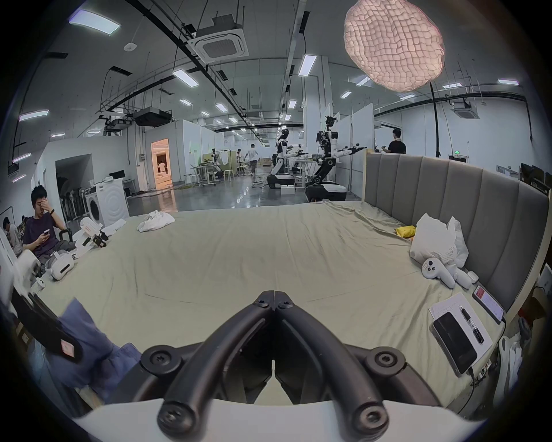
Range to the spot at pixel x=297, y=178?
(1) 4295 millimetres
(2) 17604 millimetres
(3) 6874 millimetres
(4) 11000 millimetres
(1) 4295 millimetres
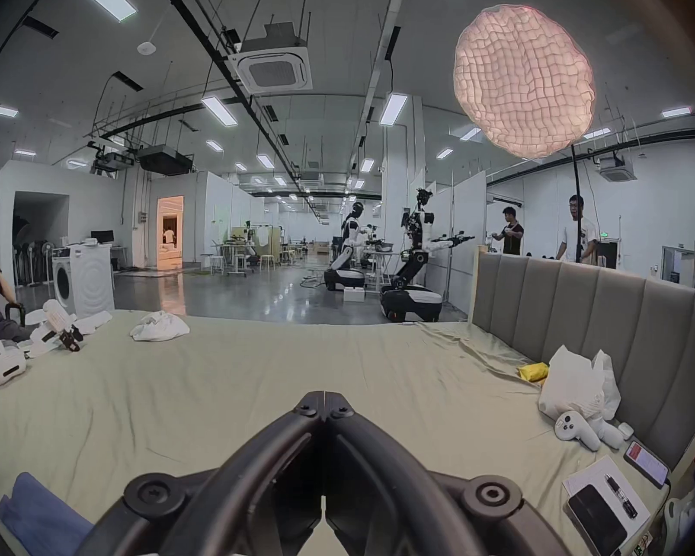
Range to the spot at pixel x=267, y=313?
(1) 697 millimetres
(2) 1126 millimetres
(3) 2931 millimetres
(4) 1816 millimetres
(3) 2931 millimetres
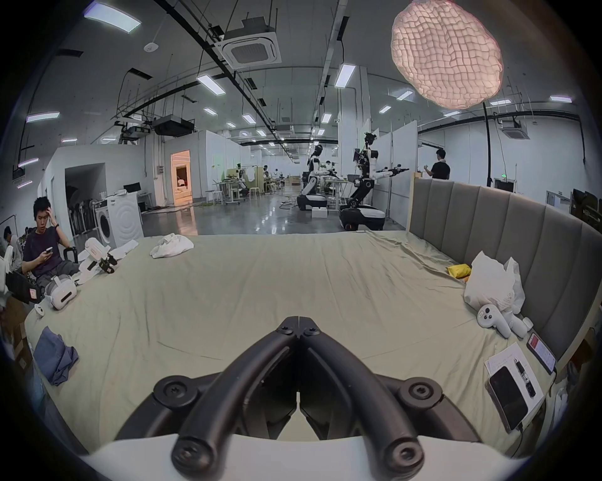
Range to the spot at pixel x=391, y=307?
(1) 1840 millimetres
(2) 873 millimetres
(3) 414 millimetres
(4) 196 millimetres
(3) 414 millimetres
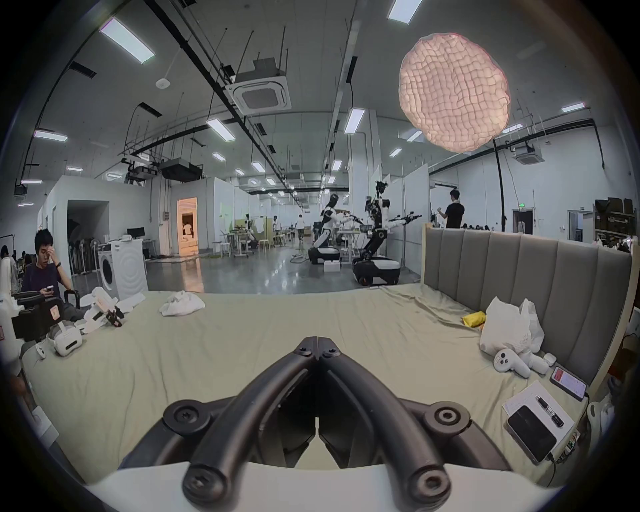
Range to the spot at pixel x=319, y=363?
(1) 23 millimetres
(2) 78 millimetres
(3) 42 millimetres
(2) 78 millimetres
